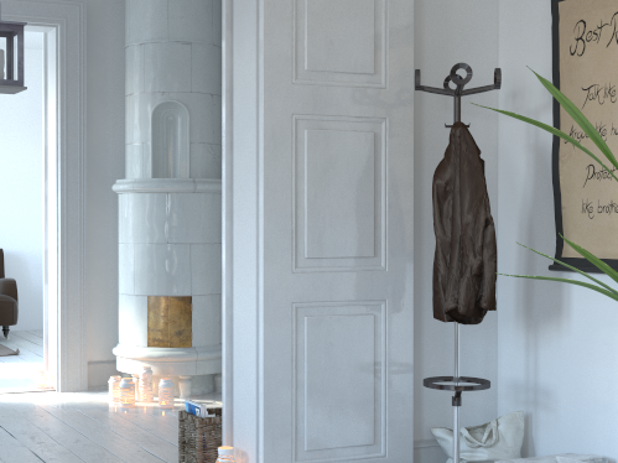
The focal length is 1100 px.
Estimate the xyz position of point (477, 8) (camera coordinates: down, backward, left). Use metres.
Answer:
(-0.94, -4.67, -0.70)

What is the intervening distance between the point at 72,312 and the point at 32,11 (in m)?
1.91

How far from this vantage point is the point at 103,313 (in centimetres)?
704

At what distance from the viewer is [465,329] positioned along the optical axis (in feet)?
15.3

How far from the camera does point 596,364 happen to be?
4204 millimetres

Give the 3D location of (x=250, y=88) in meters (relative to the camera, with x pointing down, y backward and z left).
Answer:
(-0.55, -4.25, 0.23)

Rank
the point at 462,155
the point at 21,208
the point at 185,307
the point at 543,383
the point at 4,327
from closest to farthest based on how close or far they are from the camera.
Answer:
the point at 462,155 → the point at 543,383 → the point at 185,307 → the point at 4,327 → the point at 21,208

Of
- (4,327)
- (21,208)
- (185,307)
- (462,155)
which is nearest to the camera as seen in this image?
(462,155)

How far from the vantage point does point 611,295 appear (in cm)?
341

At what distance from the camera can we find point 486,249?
4.07 m

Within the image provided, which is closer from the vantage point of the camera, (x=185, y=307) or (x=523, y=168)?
(x=523, y=168)

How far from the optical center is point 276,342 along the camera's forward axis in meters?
4.15

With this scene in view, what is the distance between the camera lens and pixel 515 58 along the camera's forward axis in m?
4.62

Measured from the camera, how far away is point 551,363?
14.5 feet

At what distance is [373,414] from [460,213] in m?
0.87

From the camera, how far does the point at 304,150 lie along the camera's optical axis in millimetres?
4212

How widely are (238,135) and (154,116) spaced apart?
2474 mm

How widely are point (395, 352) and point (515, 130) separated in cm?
106

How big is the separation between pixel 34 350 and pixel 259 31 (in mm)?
5634

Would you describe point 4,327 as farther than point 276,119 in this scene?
Yes

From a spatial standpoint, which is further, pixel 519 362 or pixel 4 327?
pixel 4 327

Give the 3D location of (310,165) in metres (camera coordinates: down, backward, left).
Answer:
(-0.25, -4.22, 0.00)

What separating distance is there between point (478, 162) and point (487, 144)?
0.61m
